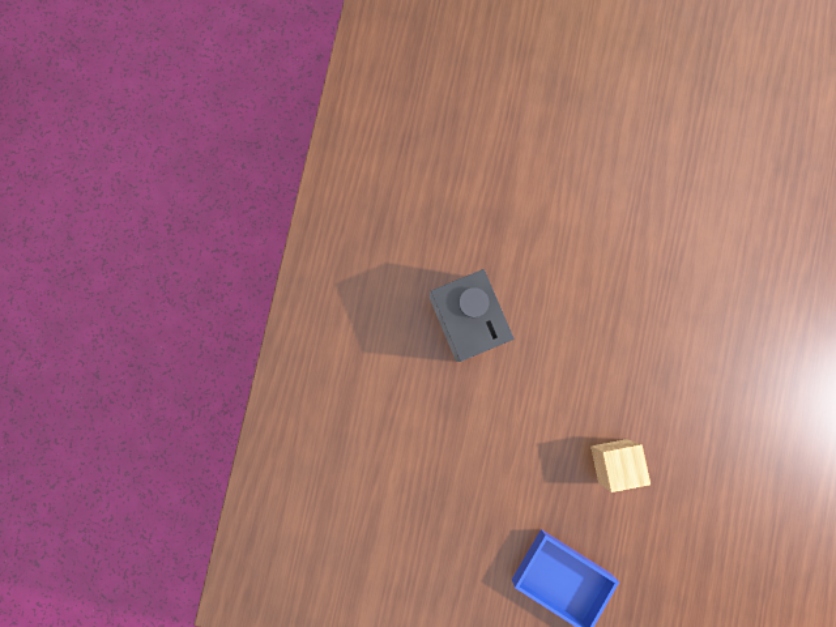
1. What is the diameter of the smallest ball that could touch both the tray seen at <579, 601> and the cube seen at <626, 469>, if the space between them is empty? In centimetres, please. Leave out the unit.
8.3
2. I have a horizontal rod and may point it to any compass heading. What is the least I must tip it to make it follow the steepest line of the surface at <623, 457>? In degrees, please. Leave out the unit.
0
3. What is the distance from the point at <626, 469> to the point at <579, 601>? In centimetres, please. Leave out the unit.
17.3
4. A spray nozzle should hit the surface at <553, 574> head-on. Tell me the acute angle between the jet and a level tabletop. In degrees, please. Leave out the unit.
90
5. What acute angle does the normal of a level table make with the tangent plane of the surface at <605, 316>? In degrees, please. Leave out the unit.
90
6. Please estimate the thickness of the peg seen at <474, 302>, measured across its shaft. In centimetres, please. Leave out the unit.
3.3
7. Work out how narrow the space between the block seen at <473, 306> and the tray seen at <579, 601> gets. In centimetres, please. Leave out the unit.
22.5
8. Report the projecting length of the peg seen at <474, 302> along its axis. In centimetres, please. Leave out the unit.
0.9
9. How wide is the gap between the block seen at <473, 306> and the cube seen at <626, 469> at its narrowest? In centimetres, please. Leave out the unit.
16.4
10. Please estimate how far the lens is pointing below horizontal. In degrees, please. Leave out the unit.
85
